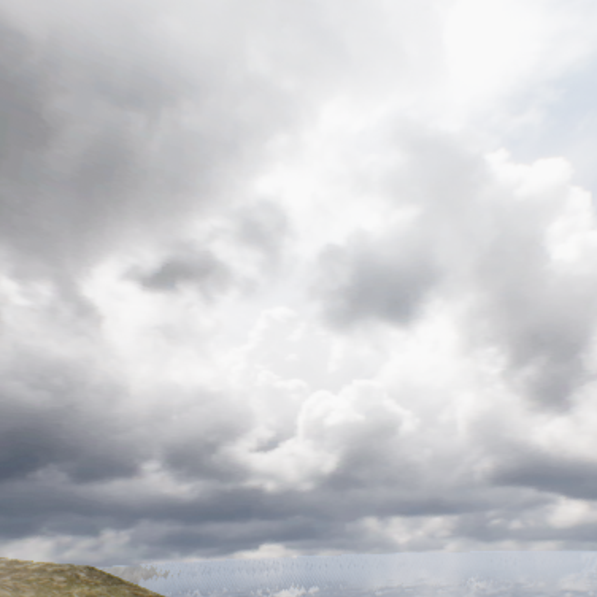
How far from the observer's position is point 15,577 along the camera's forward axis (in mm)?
28160

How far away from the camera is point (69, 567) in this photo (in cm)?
3120

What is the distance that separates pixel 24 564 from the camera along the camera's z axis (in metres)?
31.8

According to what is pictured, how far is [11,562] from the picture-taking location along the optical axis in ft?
106

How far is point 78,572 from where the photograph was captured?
3043 centimetres

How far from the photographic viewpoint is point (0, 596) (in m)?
22.3

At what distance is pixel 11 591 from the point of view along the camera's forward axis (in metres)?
23.9
